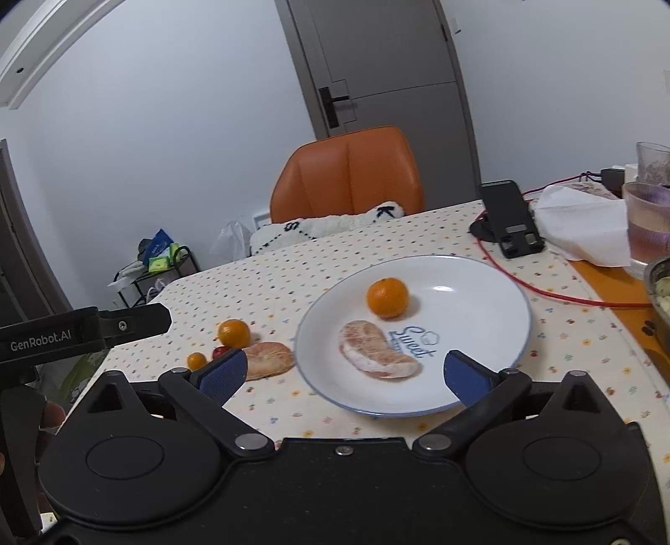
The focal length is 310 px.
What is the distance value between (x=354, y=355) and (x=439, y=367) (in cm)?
7.2

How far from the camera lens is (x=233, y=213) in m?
1.78

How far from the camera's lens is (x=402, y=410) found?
18.5 centimetres

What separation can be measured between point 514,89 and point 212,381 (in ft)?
4.54

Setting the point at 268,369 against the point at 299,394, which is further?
the point at 268,369

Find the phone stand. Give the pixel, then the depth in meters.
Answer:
[513, 222], 0.367 meters

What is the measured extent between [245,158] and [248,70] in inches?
20.50

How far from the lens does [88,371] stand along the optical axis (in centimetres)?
170.2

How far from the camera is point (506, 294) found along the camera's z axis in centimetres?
25.4

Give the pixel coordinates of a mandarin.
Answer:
[387,297]

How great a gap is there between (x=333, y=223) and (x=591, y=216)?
2.074ft

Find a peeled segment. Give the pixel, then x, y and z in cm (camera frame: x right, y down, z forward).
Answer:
(379,355), at (2.8, 6.4, 25.0)

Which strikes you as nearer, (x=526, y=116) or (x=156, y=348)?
(x=156, y=348)

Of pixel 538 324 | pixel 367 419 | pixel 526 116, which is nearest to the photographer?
pixel 367 419

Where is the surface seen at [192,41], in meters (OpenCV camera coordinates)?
(-0.876, -1.354, 1.258)

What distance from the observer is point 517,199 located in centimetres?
37.7

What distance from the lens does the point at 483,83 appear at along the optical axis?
3.935 ft

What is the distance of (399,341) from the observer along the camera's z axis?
28.4 cm

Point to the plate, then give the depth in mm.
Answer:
(482,277), 287 mm

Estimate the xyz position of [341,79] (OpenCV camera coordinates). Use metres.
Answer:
(-0.018, -1.049, 1.423)

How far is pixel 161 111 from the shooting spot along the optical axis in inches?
56.91
